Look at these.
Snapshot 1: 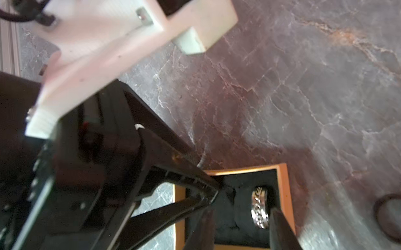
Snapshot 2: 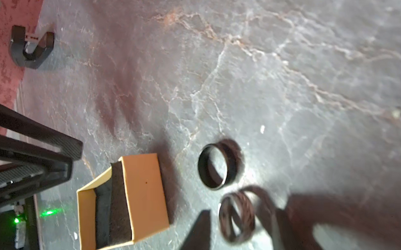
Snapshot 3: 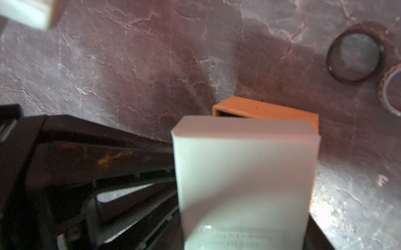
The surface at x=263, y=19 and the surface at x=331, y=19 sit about 3 cm from each other.
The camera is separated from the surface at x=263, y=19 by 10 cm.
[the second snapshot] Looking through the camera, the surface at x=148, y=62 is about 18 cm away.
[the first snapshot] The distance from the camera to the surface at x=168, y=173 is 11 cm.
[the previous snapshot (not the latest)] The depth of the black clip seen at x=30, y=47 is 39 cm.
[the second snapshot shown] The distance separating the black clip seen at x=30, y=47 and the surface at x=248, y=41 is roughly 41 cm.
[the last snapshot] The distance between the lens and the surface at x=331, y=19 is 9 cm.
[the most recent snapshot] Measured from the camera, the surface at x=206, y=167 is 8 cm away.
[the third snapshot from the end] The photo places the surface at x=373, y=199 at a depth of 11 cm.
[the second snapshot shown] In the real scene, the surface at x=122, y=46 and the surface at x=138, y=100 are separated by 6 cm, point to point.
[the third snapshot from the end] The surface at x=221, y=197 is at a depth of 15 cm.
